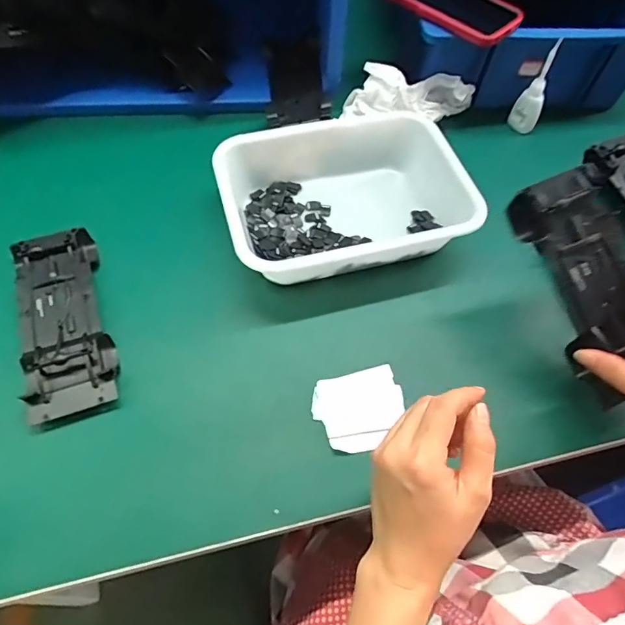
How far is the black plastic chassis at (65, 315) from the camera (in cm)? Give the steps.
Edges: (42, 236), (76, 414)
Physical size ≈ 16.7 cm
Size in the image = sqrt((76 - 42)^2 + (414 - 236)^2) = 181 px
Focal length ≈ 480 px
Depth = focal length * physical size / size in the image = 480 * 16.7 / 181 = 44.3 cm
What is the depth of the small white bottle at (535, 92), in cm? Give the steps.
Edges: (563, 37), (515, 132)
Physical size ≈ 13.0 cm
Size in the image = sqrt((563 - 515)^2 + (132 - 37)^2) = 106 px
Depth = focal length * physical size / size in the image = 480 * 13.0 / 106 = 58.9 cm
